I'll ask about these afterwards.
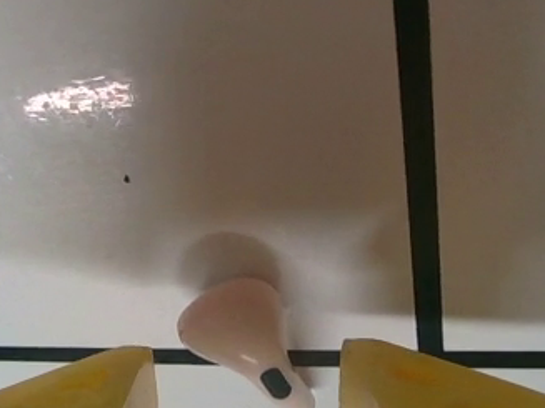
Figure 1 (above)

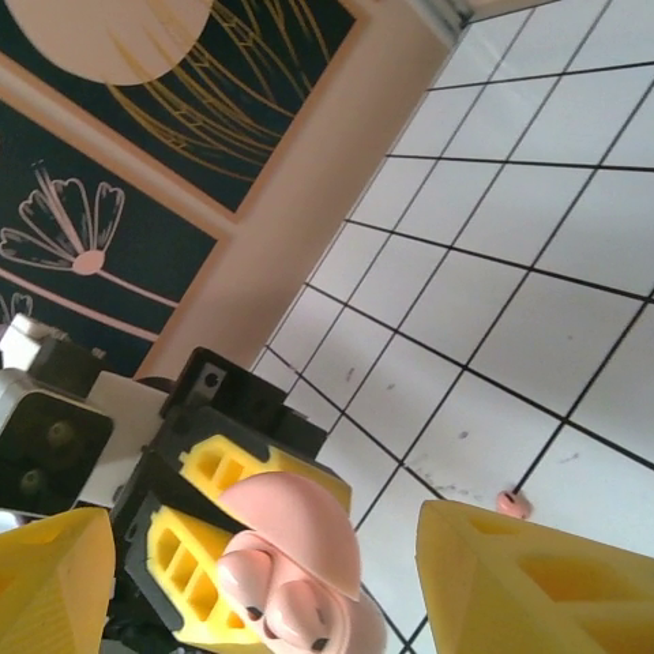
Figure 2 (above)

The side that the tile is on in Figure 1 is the left.
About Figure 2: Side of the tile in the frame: right.
